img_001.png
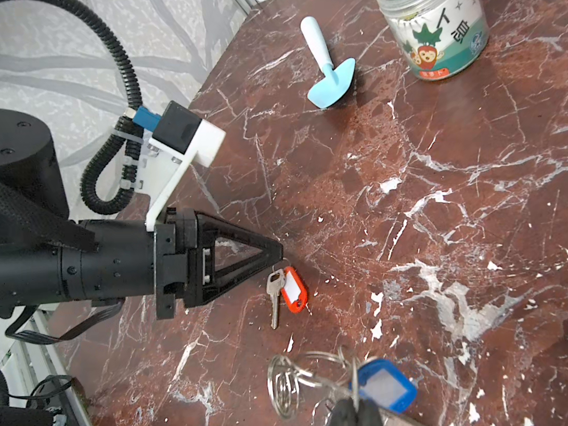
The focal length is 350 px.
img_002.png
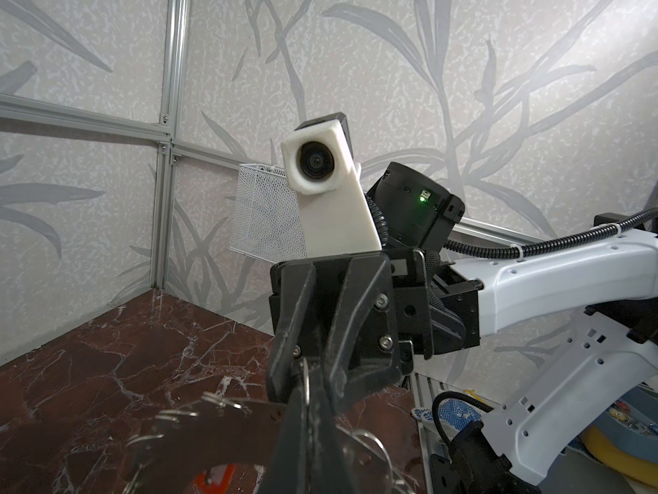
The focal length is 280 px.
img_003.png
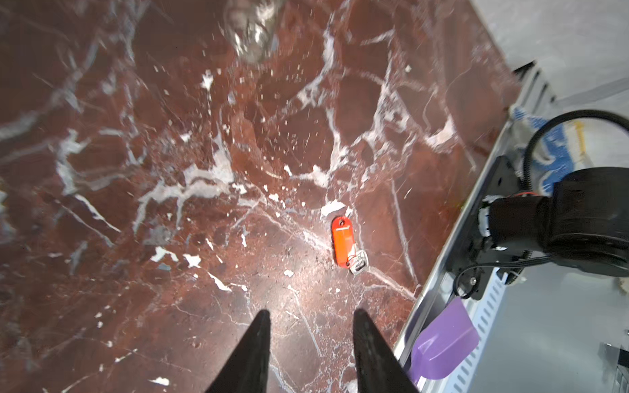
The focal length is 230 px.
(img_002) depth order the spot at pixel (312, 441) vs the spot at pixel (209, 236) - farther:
spot at pixel (209, 236)
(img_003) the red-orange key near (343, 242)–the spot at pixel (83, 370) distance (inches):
8
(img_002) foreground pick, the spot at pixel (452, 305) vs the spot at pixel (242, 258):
spot at pixel (452, 305)
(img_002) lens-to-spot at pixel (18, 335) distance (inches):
18
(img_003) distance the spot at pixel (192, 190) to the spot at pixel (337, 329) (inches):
7
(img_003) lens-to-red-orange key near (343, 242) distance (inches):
9
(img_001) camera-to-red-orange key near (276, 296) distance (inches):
13
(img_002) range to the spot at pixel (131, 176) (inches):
24
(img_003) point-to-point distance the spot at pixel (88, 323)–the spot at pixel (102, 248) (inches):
2
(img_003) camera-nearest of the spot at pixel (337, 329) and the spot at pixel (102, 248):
spot at pixel (102, 248)
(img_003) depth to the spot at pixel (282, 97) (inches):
9
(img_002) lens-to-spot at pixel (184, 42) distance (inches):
25
